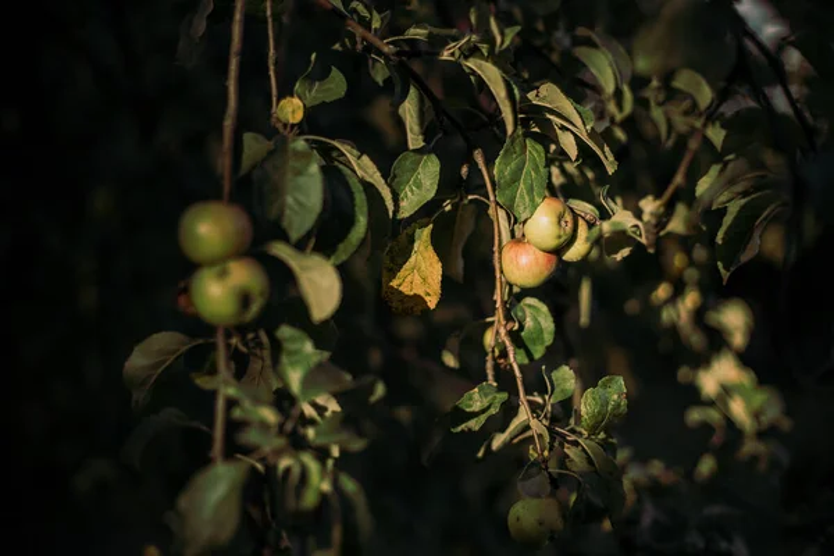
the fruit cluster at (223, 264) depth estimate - 0.791 m
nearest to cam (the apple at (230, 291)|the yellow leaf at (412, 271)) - the apple
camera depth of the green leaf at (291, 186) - 0.807 m
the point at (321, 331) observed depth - 0.956 m
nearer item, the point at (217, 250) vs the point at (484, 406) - the point at (217, 250)
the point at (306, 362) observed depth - 0.813 m
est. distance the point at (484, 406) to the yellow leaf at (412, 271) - 0.128 m
